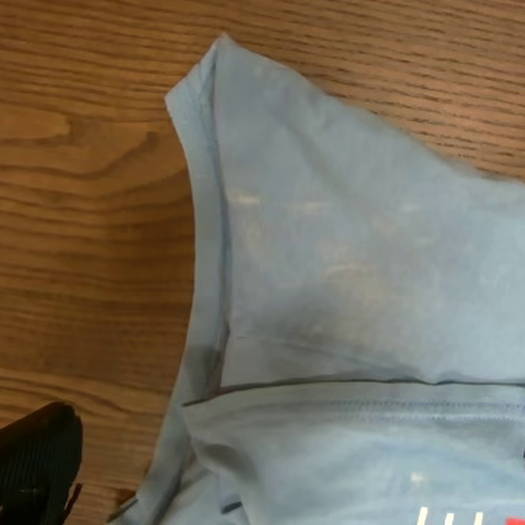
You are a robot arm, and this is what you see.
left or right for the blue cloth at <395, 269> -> right
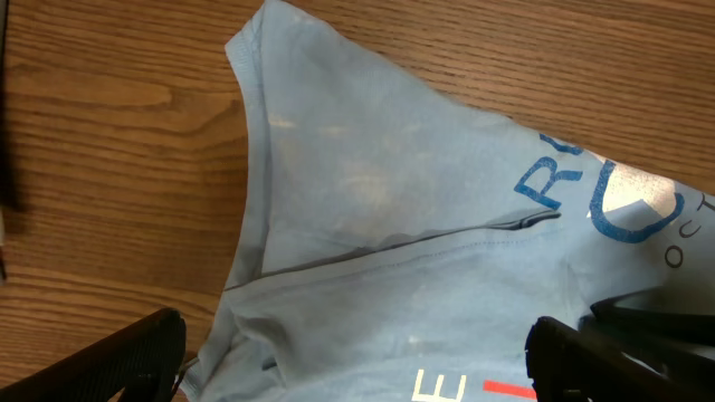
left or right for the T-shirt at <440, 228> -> right
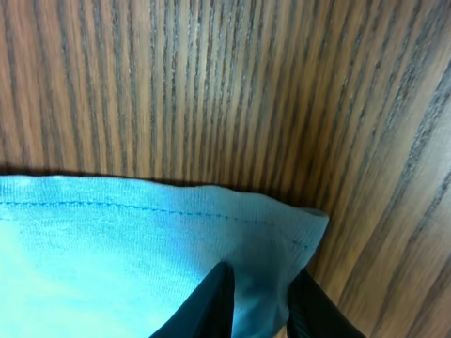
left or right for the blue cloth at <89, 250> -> left
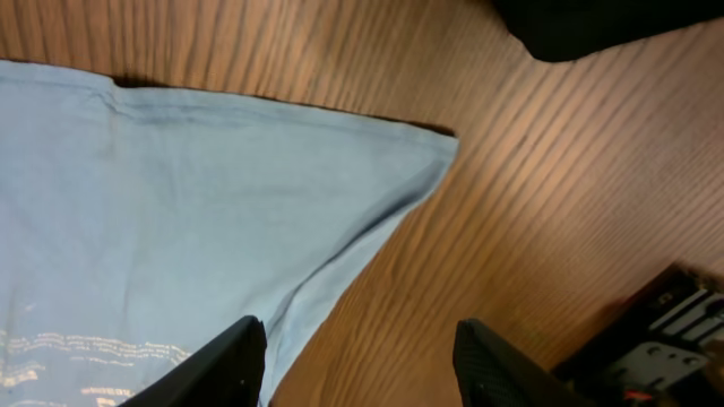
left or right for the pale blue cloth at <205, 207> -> left
